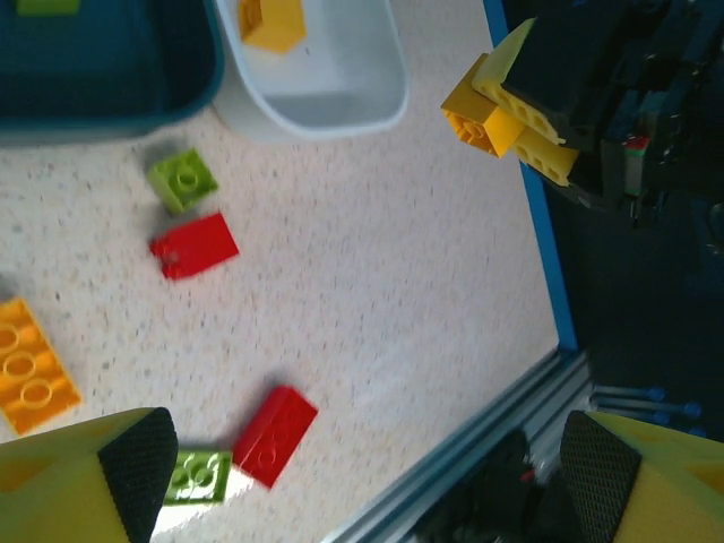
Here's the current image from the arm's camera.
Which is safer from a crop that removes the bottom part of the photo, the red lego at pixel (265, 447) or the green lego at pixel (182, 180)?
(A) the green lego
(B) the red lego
A

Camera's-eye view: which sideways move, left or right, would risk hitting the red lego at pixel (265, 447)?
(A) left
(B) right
A

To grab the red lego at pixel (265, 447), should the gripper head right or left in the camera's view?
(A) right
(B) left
B

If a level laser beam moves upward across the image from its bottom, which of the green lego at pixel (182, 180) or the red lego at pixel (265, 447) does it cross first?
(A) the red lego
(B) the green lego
A

